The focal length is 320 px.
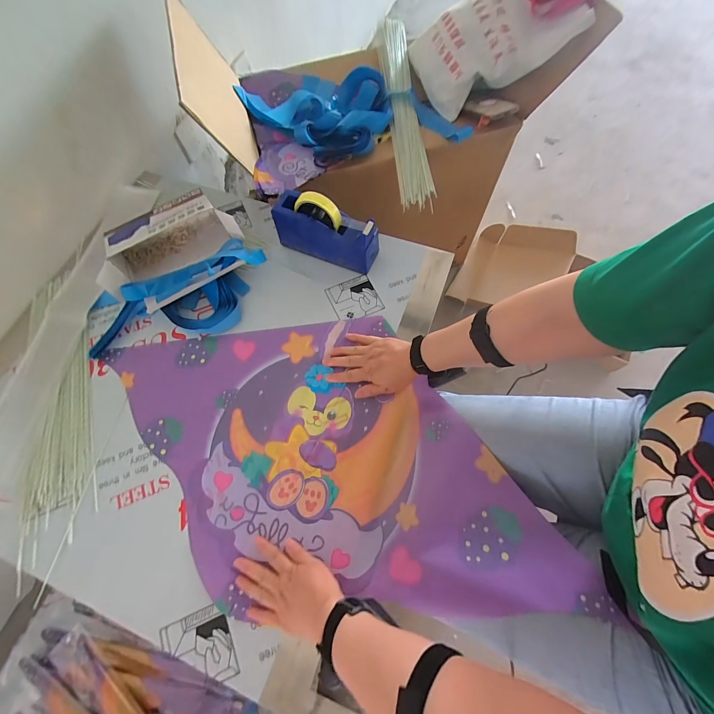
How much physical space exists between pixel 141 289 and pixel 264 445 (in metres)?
0.369

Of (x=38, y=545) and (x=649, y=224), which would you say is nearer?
(x=38, y=545)

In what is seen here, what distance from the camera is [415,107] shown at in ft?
2.484

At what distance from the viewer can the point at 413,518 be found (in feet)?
1.526

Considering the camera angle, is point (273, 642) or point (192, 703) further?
point (192, 703)

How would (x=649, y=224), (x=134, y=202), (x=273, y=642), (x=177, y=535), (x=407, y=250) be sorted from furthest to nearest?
(x=649, y=224), (x=134, y=202), (x=407, y=250), (x=177, y=535), (x=273, y=642)

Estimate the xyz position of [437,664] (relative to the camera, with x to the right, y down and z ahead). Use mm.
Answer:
(70, 267, 278)

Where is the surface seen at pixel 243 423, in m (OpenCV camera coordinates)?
(-0.196, 0.115, 0.555)

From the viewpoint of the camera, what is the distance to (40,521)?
0.506 m

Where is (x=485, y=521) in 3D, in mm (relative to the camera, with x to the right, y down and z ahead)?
(179, 229, 448)

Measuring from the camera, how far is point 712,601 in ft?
0.602

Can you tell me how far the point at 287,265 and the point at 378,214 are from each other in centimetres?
33.6

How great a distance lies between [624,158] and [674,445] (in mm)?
1560

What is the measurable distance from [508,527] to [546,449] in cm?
11.9

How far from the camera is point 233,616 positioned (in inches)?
17.88

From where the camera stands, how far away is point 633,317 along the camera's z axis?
271 millimetres

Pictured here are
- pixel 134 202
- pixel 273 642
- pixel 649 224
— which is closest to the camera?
pixel 273 642

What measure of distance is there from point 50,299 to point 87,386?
24.0cm

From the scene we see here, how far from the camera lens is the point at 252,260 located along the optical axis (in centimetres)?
61.7

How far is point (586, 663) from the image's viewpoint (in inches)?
14.09

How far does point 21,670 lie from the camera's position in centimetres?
67.7

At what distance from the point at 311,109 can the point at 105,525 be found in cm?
94.5

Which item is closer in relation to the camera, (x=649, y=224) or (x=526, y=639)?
(x=526, y=639)
